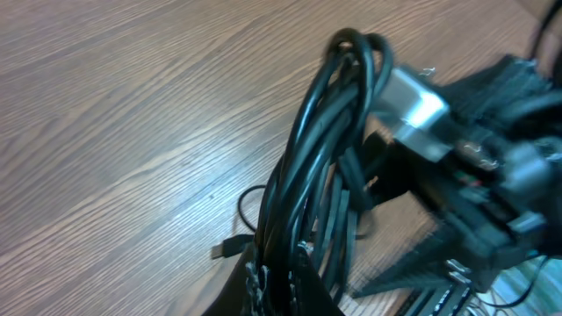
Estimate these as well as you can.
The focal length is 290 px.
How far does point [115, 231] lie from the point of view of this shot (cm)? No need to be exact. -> About 34 cm.
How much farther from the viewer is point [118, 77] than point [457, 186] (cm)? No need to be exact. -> About 26 cm.
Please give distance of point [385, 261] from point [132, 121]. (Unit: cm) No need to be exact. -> About 41 cm.
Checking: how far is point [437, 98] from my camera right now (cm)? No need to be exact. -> About 13 cm.
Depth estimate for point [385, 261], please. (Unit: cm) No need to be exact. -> About 41 cm.
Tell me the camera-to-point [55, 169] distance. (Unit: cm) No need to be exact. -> About 35 cm.
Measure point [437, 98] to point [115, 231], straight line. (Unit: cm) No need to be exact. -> About 37 cm.
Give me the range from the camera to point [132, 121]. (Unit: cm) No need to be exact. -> About 39 cm.
